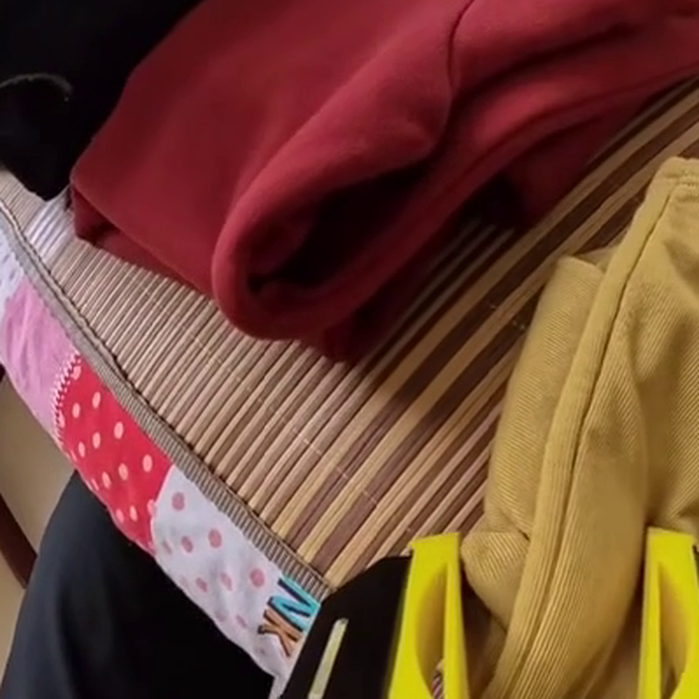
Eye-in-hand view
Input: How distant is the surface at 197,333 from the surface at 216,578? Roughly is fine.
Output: 11 centimeters
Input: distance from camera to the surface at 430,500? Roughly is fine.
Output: 17 centimeters
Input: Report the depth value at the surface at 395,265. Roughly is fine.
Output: 17 centimeters
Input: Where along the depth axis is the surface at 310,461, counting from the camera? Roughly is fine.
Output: 20 centimeters
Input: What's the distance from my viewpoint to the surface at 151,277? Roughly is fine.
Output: 27 centimeters
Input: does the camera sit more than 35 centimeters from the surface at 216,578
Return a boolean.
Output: False
